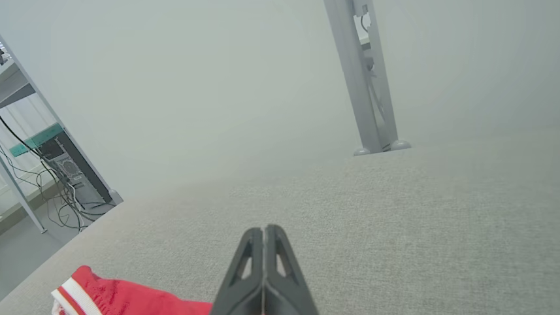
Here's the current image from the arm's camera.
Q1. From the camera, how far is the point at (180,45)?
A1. 779 mm

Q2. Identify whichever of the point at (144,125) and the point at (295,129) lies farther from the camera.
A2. The point at (144,125)

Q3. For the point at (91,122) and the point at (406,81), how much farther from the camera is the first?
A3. 435 mm

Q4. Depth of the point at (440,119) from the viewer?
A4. 643 mm

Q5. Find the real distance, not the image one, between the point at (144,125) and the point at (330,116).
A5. 576 mm

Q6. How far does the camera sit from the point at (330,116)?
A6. 720 mm

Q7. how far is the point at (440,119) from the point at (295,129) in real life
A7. 298 mm

